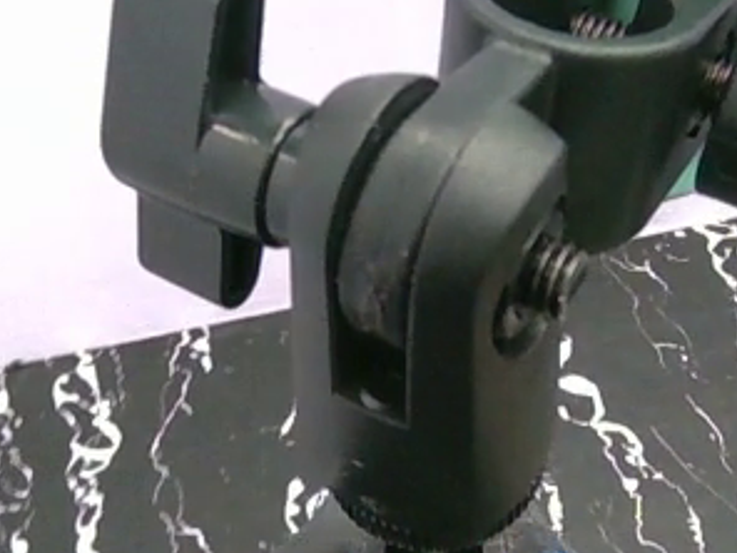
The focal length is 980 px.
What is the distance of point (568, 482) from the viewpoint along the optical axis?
0.478 m

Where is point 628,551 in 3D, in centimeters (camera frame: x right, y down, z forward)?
(12.3, 13.0, 44.6)

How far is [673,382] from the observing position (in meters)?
0.518

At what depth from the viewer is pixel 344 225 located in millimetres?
68

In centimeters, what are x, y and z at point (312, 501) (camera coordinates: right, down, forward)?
(-2.8, 11.4, 48.9)

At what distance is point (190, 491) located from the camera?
504mm

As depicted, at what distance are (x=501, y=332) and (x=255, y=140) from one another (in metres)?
0.023

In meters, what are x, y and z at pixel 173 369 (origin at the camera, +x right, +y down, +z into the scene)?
(-0.111, 0.054, 0.569)

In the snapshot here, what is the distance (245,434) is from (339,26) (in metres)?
0.217

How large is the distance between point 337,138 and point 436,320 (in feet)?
0.046

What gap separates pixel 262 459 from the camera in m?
0.513

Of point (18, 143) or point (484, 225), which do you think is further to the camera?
point (18, 143)

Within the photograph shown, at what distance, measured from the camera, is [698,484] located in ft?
1.532

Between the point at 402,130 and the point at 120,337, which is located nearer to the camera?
the point at 402,130

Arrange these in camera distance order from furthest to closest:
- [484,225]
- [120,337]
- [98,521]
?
[120,337] → [98,521] → [484,225]

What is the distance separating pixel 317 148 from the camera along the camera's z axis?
6.9cm

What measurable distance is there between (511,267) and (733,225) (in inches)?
22.92

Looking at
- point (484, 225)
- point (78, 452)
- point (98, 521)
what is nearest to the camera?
point (484, 225)

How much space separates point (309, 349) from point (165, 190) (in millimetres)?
17

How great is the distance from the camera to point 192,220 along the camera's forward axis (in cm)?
8.1

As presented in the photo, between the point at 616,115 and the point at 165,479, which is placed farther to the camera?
the point at 165,479

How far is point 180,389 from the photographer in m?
0.558
